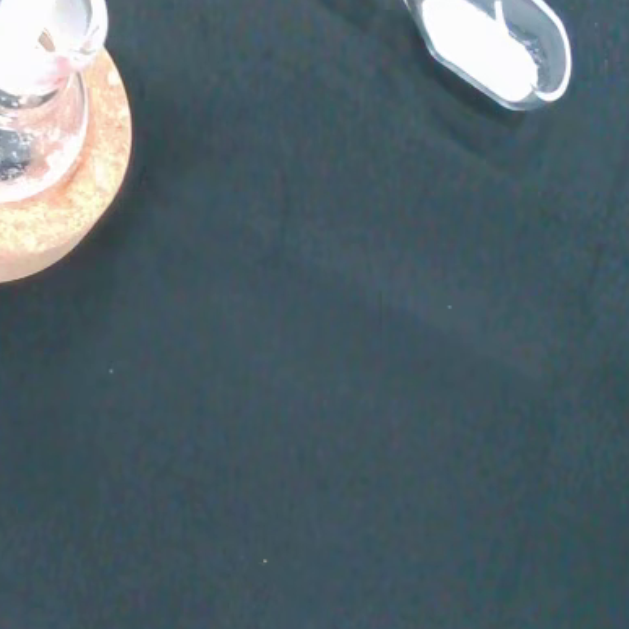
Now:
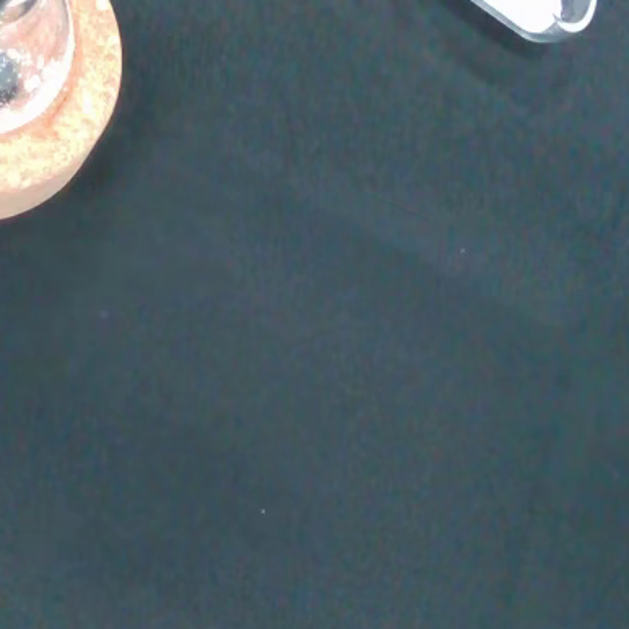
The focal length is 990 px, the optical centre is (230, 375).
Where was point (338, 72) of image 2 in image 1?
[331, 138]
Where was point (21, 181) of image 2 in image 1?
[37, 245]
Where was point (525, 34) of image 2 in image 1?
[505, 103]
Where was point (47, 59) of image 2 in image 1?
[65, 133]
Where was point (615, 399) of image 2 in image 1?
[596, 448]
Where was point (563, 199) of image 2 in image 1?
[542, 257]
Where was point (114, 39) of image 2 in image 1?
[124, 112]
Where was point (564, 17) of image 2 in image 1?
[541, 86]
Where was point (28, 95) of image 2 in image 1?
[46, 164]
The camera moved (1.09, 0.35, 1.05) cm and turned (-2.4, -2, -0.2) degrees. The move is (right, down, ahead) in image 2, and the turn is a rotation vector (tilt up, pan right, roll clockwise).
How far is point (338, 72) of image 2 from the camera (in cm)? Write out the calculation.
Same point in image 1: (331, 138)
Lens distortion: small
With the camera's turn undone = (331, 138) rotated by (2.4, 2, 0.2) degrees = (368, 93)
Shift in x = 368 − 338 = 30 px
Pixels from centre = 368 − 230 = 138 px
Depth = (focal length × move right − pixels from centre × move ahead) / shift = (990 × 1.09 − 138 × 1.05) / 30 = (1079.1 − 144.9) / 30 = 934.2 / 30 = 31.1 cm
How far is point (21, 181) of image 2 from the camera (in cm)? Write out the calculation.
Same point in image 1: (37, 245)
Lens distortion: small
With the camera's turn undone = (37, 245) rotated by (2.4, 2, 0.2) degrees = (72, 203)
Shift in x = 72 − 21 = 51 px
Pixels from centre = 72 − 230 = -158 px
Depth = (focal length × move right − pixels from centre × move ahead) / shift = (990 × 1.09 − (-158) × 1.05) / 51 = (1079.1 − (-165.9)) / 51 = 1245 / 51 = 24.4 cm
